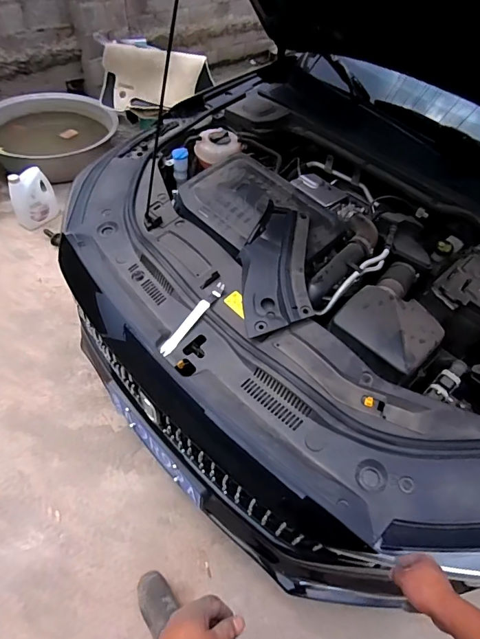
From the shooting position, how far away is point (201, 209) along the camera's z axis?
1231mm

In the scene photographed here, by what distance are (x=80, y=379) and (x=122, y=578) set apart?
0.78 metres

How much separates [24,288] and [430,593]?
6.639ft

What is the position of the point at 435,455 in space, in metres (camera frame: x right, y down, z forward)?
(0.405, 0.281, 0.844)

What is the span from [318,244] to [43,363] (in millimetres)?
1303

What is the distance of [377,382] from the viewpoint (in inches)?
36.39

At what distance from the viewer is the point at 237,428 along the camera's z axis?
0.89 m

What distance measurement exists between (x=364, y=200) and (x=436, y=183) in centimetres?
24.9

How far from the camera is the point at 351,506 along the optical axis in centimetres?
80.2

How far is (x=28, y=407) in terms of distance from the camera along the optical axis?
64.03 inches

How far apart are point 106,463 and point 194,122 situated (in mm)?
1327

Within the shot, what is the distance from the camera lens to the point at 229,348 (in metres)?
0.98

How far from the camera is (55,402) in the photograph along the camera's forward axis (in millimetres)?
1664

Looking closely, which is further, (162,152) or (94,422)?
(94,422)

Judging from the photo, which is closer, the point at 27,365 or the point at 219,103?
the point at 219,103

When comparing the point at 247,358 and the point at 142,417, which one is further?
the point at 142,417

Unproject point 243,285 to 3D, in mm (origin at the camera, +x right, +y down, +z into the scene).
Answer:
(10, -88, 1050)

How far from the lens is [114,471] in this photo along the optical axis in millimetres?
1516

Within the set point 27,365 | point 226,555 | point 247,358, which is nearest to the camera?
point 247,358

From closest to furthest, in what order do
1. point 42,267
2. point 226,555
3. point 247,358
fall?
point 247,358 → point 226,555 → point 42,267

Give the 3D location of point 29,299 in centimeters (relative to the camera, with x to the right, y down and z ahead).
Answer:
(-102.0, -9.8, 197.1)

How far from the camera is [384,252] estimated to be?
1120 millimetres

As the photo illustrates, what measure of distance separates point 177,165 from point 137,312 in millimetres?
666
